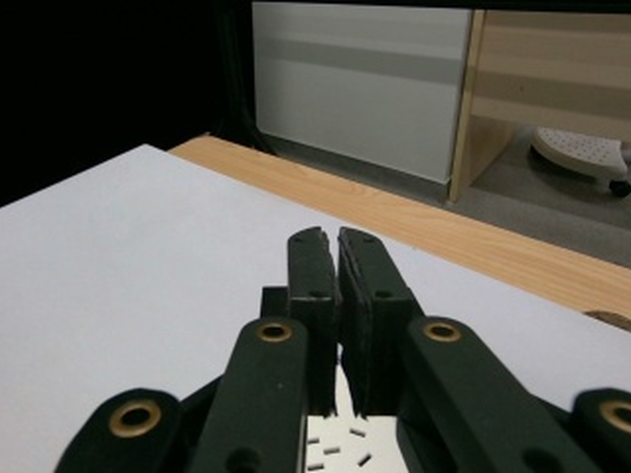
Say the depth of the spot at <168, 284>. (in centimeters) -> 34.3 centimeters
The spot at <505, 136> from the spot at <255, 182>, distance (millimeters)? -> 1574 millimeters
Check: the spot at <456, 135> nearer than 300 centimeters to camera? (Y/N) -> Y
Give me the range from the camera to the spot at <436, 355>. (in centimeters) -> 6.3 centimeters
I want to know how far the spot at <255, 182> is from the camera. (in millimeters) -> 512 millimeters
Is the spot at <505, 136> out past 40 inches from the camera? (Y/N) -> Y
